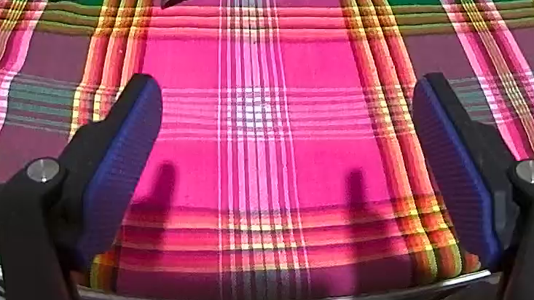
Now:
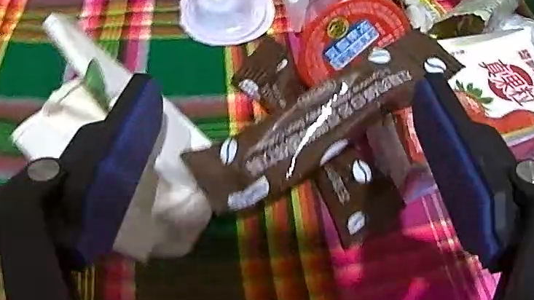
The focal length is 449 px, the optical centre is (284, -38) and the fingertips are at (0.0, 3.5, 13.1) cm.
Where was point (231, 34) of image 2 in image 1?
out of view
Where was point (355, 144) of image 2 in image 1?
out of view
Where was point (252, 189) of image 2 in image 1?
out of view
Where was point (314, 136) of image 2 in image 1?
out of view
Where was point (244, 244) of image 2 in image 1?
[108, 0]
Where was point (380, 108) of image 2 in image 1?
out of view
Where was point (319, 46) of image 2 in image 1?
out of view
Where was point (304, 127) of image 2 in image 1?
out of view
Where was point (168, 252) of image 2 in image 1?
out of view
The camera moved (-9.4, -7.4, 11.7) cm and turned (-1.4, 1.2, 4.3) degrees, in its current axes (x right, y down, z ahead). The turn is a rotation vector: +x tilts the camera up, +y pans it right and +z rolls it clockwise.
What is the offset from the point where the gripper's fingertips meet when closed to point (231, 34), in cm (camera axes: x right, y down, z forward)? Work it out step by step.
In image 1: out of view, so can't triangulate
Estimated depth ≈ 21.0 cm
Right of the camera = (x − centre x) × depth ÷ focal length = (231 − 284) × 21.0 ÷ 449 = -2.5 cm
Down from the camera = (y − centre y) × depth ÷ focal length = (34 − (-38)) × 21.0 ÷ 449 = 3.4 cm
Offset = (right, down, depth) − fingertips = (-2.5, 3.4, 21.0) − (0.0, 3.5, 13.1) = (-2.5, -0.1, 7.9) cm
Would closing now pinch that exact spot? no
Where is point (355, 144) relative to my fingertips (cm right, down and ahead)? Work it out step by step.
In image 1: out of view, so can't triangulate
Estimated depth ≈ 14.0 cm
Right of the camera ≈ 2.4 cm
Down from the camera ≈ 6.1 cm
Offset = (right, down, depth) − fingertips = (2.4, 6.1, 14.0) − (0.0, 3.5, 13.1) = (2.4, 2.6, 0.9) cm
Would closing now pinch that exact spot? no
